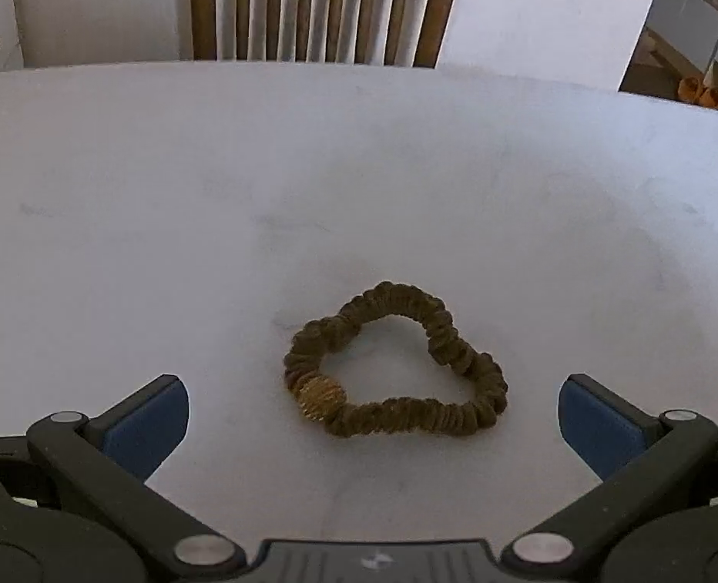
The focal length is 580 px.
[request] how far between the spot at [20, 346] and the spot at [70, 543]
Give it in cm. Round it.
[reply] 17
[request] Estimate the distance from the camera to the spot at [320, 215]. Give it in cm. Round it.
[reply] 27
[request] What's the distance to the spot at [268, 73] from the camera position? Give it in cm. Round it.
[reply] 34
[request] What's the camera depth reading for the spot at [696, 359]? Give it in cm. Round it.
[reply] 24
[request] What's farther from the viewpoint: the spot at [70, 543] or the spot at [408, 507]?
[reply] spot at [408, 507]
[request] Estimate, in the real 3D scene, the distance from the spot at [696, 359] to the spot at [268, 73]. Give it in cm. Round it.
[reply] 29
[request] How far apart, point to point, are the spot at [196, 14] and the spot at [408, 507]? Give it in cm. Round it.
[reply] 87
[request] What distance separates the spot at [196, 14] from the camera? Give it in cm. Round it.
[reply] 83
